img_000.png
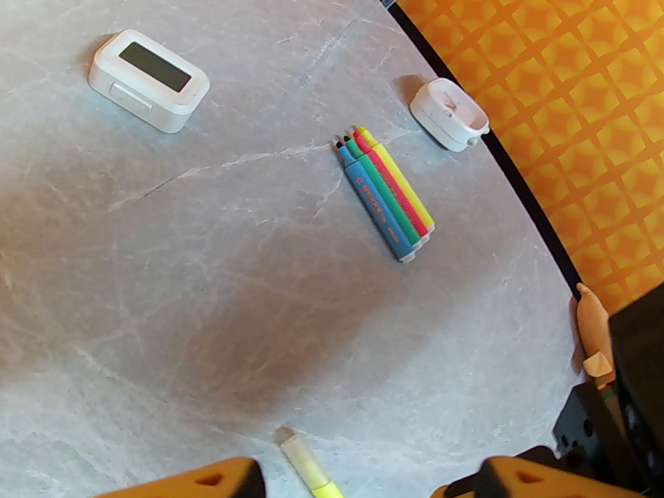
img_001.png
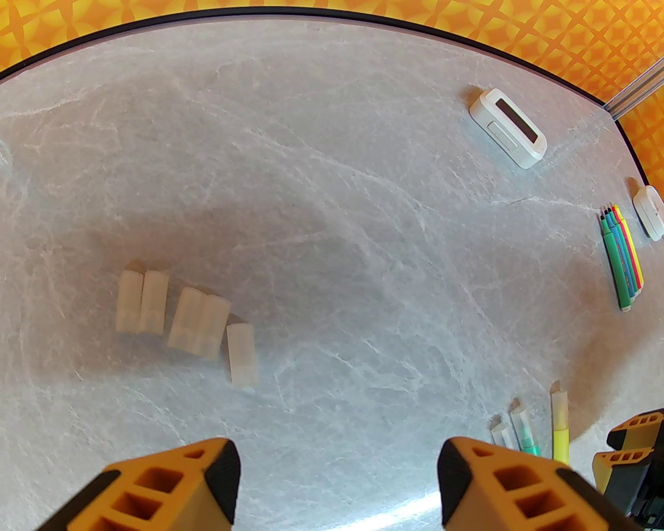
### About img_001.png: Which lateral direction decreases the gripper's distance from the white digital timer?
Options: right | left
right

